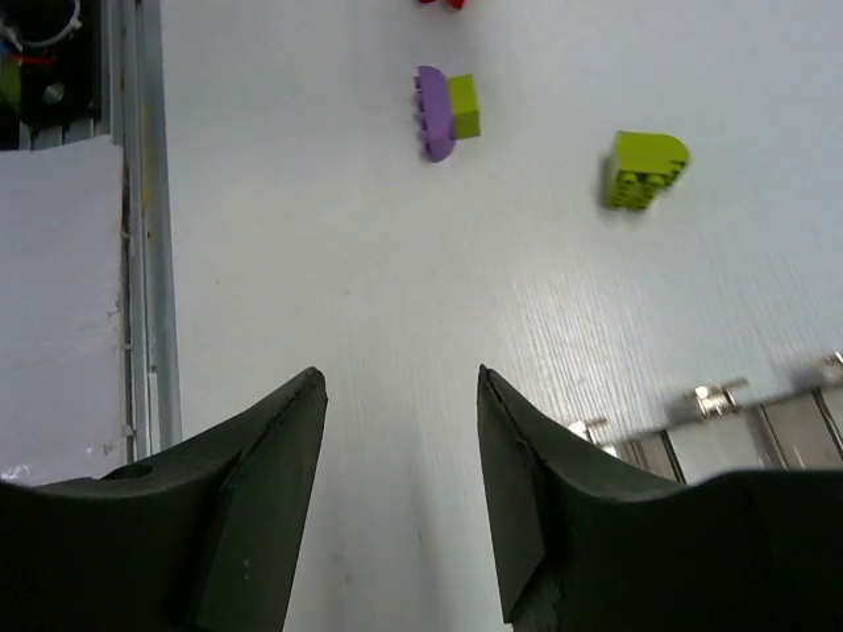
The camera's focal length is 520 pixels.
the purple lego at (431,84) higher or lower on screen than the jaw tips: higher
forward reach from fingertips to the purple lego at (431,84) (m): 0.289
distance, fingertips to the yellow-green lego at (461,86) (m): 0.292
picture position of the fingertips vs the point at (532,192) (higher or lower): lower
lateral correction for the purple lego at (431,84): right
